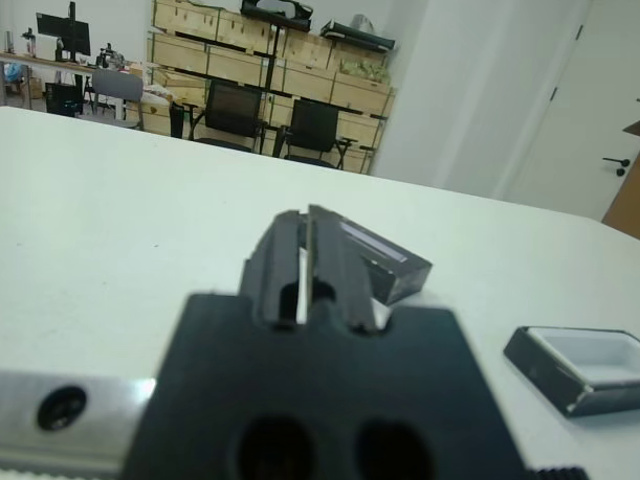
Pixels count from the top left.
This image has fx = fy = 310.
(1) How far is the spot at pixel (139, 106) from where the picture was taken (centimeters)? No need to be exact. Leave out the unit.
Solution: 232
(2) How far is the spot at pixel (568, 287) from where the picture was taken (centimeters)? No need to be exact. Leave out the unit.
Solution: 35
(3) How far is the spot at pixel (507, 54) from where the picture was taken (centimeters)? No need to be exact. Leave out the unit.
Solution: 248
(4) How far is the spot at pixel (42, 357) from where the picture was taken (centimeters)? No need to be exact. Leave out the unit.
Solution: 12
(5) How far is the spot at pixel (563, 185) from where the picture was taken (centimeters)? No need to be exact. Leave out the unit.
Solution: 225
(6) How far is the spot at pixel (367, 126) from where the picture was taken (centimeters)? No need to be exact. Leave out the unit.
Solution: 295
